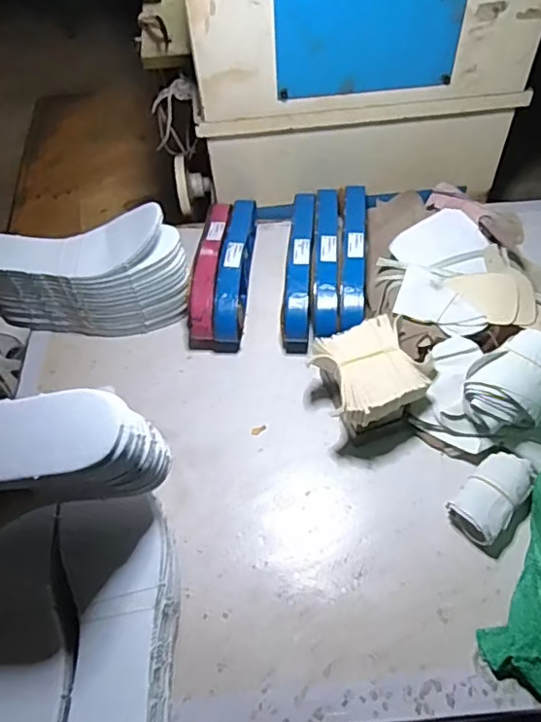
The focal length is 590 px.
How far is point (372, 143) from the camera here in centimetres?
90.8

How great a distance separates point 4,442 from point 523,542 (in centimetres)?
55.5

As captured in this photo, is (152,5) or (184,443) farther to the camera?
(152,5)

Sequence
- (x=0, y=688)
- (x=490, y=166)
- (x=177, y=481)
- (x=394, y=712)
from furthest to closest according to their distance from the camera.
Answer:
1. (x=490, y=166)
2. (x=177, y=481)
3. (x=394, y=712)
4. (x=0, y=688)

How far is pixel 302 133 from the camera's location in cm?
88.2

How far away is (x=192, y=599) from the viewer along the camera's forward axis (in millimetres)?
652

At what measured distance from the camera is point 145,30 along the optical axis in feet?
3.052

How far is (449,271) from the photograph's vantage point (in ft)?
2.571

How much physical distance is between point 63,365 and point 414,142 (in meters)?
0.623

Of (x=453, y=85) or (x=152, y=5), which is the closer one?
(x=453, y=85)

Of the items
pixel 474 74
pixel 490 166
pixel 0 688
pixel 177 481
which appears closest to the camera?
pixel 0 688

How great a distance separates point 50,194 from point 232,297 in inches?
63.21

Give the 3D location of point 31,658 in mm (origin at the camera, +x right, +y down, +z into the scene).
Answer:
(-204, 255, 513)

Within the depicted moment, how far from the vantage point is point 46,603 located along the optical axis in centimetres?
53.7

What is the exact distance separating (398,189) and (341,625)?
2.244 ft

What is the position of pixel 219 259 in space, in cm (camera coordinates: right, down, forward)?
(-6.9, -14.0, 82.3)

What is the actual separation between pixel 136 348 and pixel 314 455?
0.999 ft

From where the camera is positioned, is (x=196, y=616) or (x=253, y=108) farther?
(x=253, y=108)

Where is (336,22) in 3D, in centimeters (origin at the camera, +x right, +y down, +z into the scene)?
(8.4, -42.7, 74.8)

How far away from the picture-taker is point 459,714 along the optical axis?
571 millimetres

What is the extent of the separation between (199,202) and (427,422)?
553 millimetres

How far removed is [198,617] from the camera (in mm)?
640

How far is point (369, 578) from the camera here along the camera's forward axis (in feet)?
2.154
